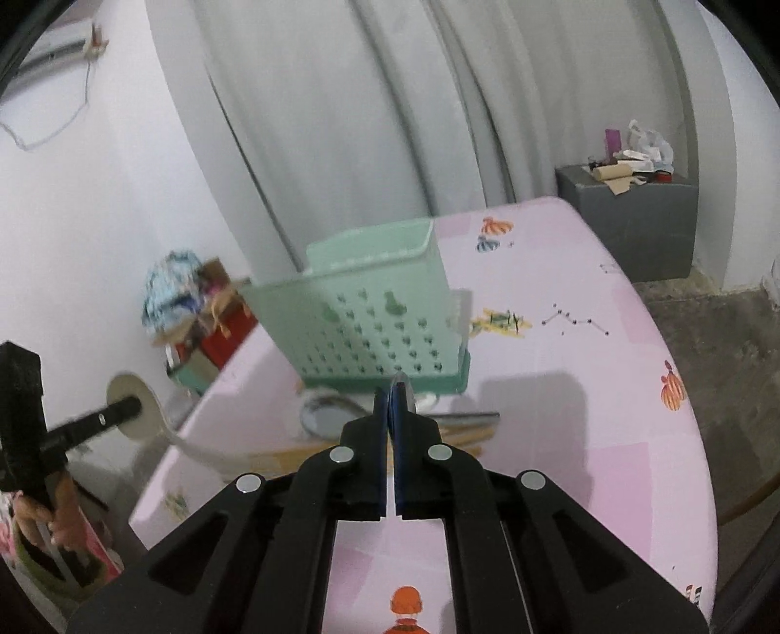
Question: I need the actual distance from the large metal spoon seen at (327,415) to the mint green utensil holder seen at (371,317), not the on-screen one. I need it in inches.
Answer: My estimate is 4.0 in.

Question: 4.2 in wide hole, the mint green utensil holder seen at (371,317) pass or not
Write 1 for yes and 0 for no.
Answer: 0

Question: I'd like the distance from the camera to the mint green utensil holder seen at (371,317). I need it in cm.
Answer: Estimated at 23.0 cm.

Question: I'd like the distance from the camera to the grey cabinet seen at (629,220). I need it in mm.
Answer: Depth: 723 mm.

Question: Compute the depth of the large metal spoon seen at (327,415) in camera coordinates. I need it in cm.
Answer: Approximately 26.0 cm.

